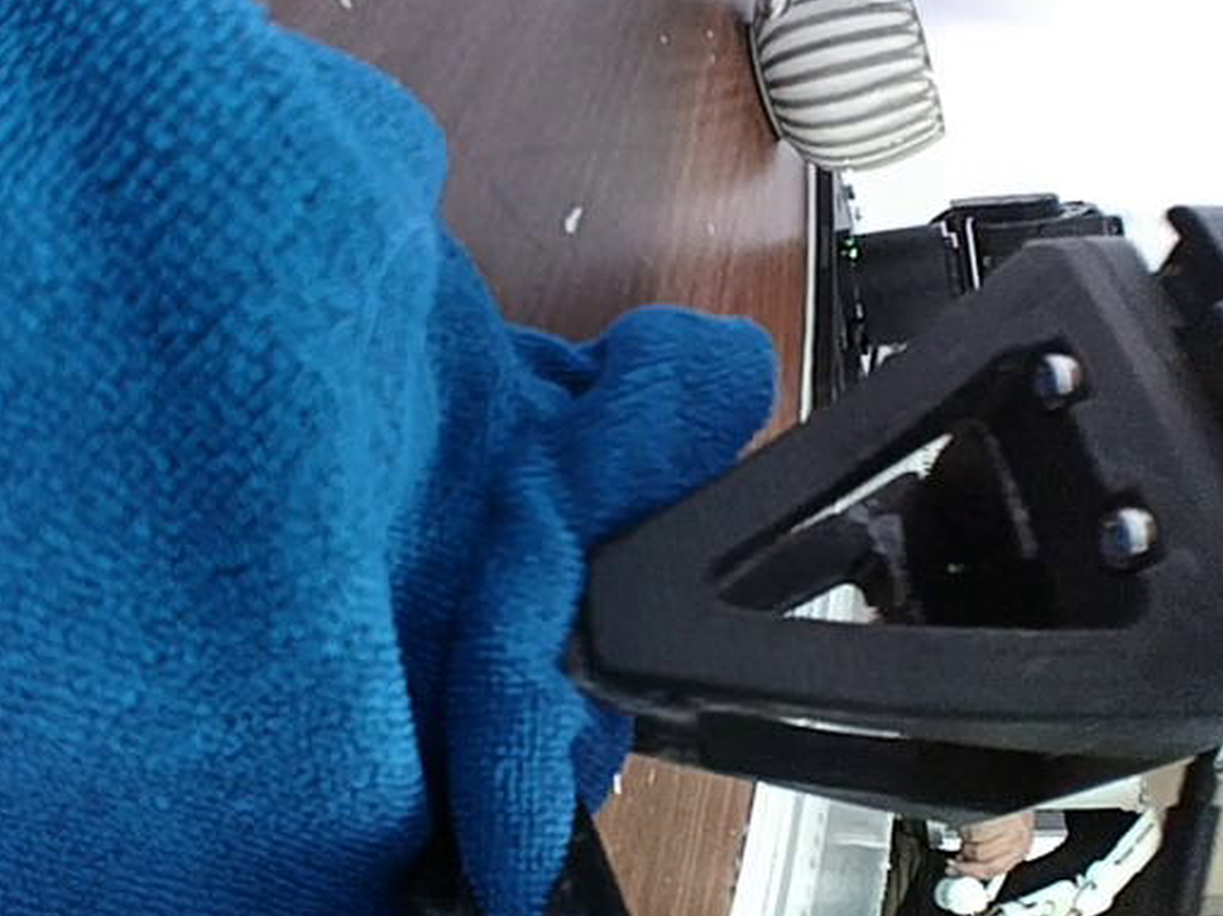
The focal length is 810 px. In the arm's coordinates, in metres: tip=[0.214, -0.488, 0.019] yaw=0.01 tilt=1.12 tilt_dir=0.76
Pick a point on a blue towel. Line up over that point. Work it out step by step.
Blue towel: pixel (161, 509)
Going straight down, the gripper lands at: (425, 816)
Error right in the image ≈ -0.052 m
Error up in the image ≈ 0.036 m
Image right, in the arm's axes = (cos(yaw), sin(yaw)) = (cos(0.01), sin(0.01)) = (1.000, 0.010)
Image up, in the arm's axes = (-sin(yaw), cos(yaw)) = (-0.010, 1.000)
Move = error right × image right + error up × image up = -0.052 × (1.000, 0.010) + 0.036 × (-0.010, 1.000) = (-0.052, 0.035) m
Goal = tip + move = (0.214, -0.488) + (-0.052, 0.035) = (0.162, -0.453) m
Length of the move = √((-0.052)² + 0.035²) = 0.063 m
Lined up already (within 0.02 m)? 0.063 ≥ 0.02, so no
